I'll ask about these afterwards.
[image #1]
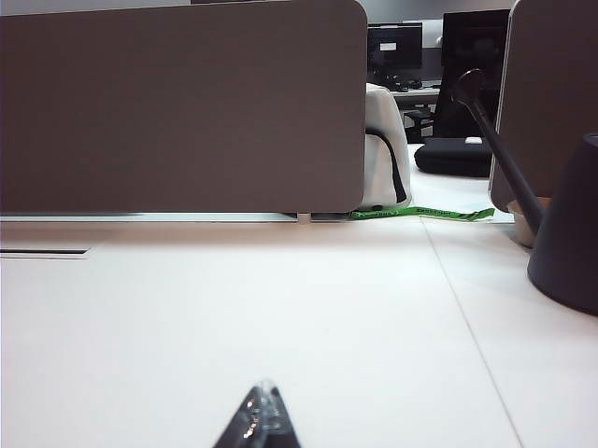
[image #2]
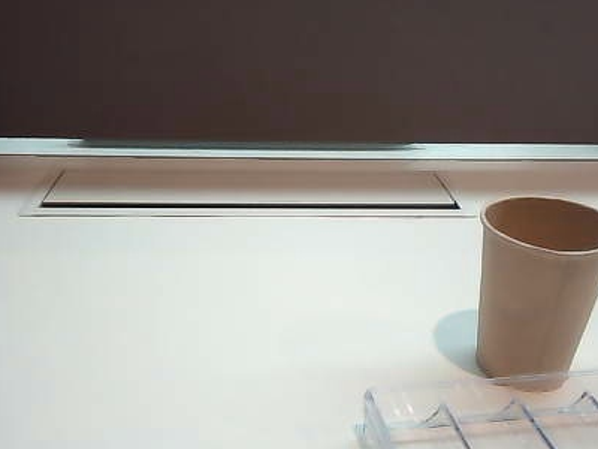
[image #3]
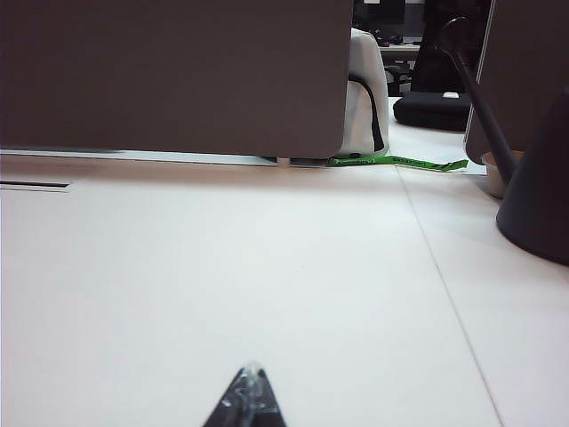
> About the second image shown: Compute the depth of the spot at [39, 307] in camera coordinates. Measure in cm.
44.2
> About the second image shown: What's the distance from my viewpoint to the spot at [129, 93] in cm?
67.1
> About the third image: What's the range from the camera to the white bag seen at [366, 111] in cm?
73.0
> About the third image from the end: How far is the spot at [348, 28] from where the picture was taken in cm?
60.3
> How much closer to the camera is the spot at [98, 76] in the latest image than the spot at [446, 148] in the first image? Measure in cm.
40.7
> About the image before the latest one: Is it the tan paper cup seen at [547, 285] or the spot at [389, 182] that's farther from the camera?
spot at [389, 182]
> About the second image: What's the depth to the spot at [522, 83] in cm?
69.8
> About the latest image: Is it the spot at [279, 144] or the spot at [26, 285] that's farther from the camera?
spot at [279, 144]
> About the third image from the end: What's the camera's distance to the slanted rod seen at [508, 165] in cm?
59.1
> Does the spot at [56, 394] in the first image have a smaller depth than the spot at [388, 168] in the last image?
yes
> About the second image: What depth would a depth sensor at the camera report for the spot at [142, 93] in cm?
67.2
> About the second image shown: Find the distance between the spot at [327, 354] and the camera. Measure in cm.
40.3
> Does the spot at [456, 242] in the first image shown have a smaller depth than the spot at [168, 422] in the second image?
no
